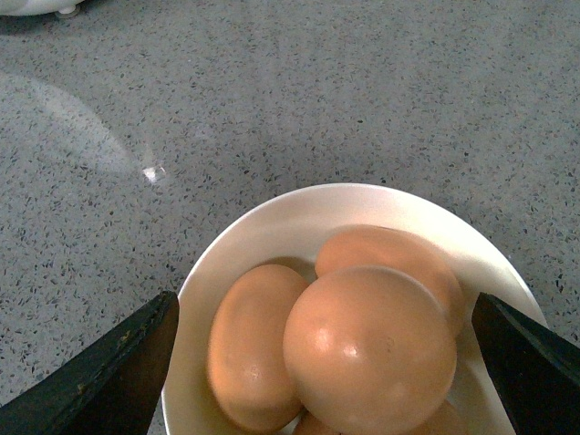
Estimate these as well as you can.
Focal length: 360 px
Prompt: Give the depth of the point at <286, 304> relative to the camera. Report lengths in centimeters. Just the number.
Response: 12.1

Prompt: Estimate depth: the top egg @ <368, 349>. Report lengths in centimeters. Just the number.
Response: 7.6

Prompt: How far back from the lens is the white bowl @ <273, 227>, in centimeters? Just the number.
Response: 13.4

Prompt: Can you estimate how far the white bowl @ <273, 227> is from the top egg @ <368, 349>, in centimeters? Just the number.
Response: 6.7

